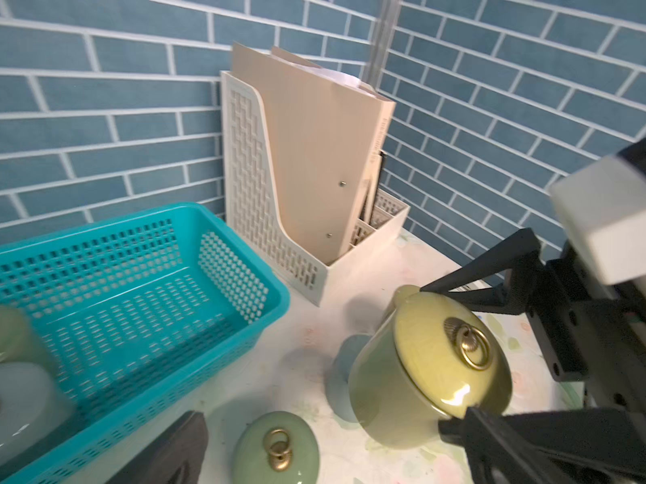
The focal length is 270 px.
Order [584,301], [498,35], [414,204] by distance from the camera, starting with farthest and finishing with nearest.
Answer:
[414,204] → [498,35] → [584,301]

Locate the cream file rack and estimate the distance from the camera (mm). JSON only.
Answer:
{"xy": [257, 176], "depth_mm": 461}

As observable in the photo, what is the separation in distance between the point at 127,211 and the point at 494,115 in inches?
28.66

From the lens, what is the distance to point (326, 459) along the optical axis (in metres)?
0.314

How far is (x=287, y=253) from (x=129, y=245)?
234 mm

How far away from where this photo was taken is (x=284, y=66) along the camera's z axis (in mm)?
363

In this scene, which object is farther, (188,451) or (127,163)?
(127,163)

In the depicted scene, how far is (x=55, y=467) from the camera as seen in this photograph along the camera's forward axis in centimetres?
19.9

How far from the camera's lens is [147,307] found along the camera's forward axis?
42.2 centimetres

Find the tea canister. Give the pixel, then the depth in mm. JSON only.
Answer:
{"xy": [408, 377], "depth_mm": 129}

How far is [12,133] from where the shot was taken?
13.34 inches

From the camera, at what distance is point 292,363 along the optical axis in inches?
15.62

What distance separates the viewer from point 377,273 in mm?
585

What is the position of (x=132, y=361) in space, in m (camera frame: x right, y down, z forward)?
(-0.249, 0.148, 0.358)

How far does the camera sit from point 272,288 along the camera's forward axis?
14.45 inches

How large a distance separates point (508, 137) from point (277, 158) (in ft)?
1.609

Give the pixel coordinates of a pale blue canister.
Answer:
[339,389]

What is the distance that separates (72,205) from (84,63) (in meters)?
0.181

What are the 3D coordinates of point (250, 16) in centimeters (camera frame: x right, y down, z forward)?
(-11.4, -33.2, 45.6)

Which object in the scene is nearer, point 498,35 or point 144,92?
point 144,92
